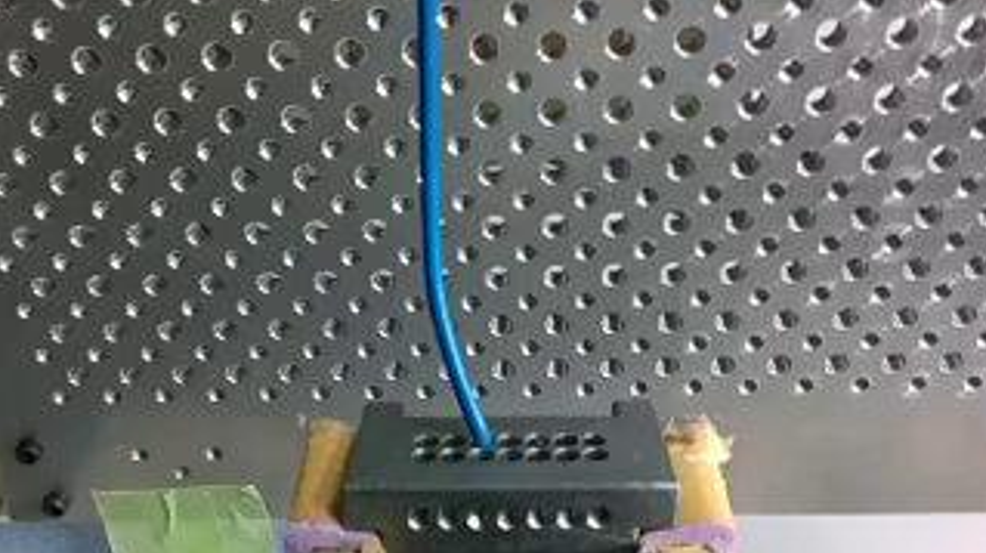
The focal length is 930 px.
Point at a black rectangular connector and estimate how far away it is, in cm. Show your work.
Position in the image: (508, 486)
Edge pixels: (344, 480), (672, 480)
Span in the image = 672 - 344 = 328 px
Physical span ≈ 3.6 cm
Distance from the camera = focal length × physical span / span in the image = 930 × 3.6 / 328 = 10.2 cm
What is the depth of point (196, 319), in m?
0.332
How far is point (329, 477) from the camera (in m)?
0.106
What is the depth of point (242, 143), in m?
0.293
